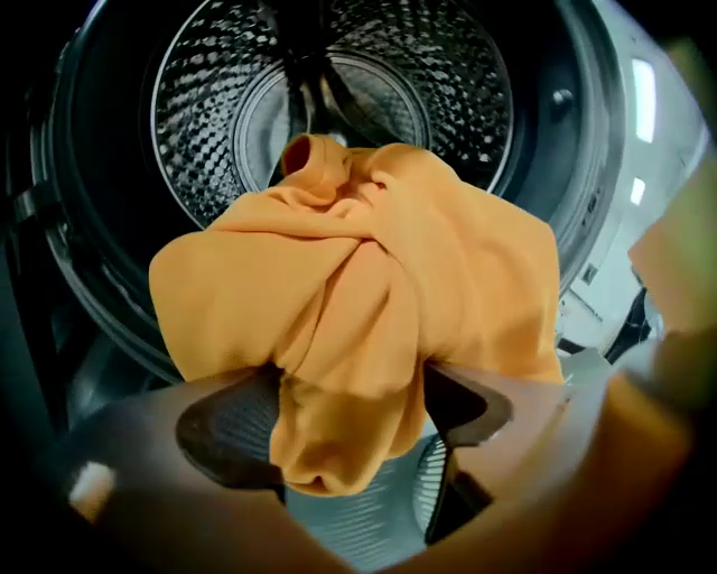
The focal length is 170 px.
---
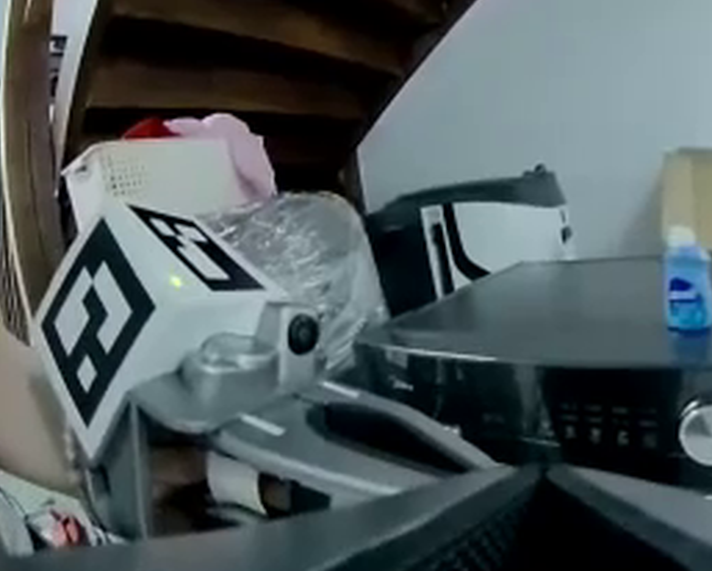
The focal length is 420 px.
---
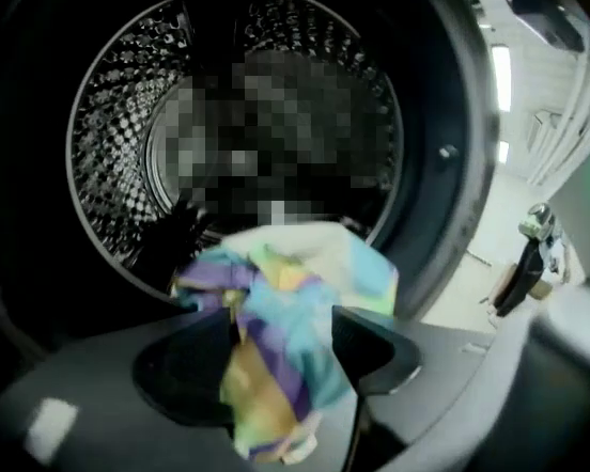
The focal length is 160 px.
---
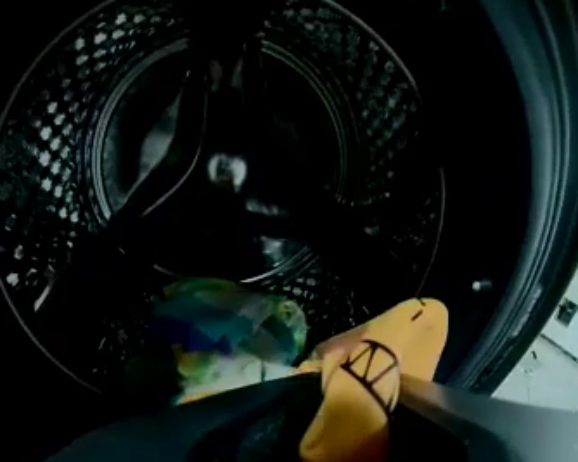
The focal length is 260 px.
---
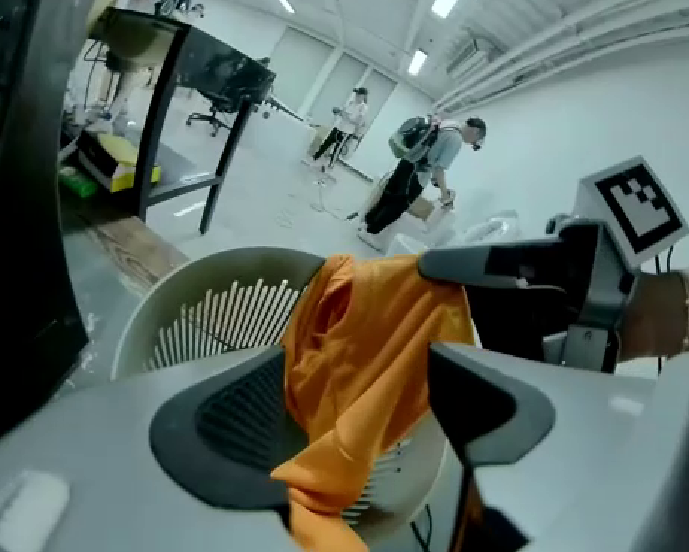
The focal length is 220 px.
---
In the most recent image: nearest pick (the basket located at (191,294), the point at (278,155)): the basket located at (191,294)
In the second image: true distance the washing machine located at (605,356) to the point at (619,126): 1.39 m
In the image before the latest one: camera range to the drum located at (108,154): 0.44 m
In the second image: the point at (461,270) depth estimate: 1.29 m
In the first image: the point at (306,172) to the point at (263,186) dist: 0.42 m
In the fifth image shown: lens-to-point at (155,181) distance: 0.62 m
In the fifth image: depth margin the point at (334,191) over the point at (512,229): 1.74 m
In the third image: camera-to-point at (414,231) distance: 0.16 m
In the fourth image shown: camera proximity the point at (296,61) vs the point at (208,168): the point at (296,61)
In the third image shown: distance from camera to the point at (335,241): 0.12 m
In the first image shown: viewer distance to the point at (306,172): 0.10 m
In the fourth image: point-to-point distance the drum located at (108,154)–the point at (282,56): 0.36 m
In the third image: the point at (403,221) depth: 0.17 m
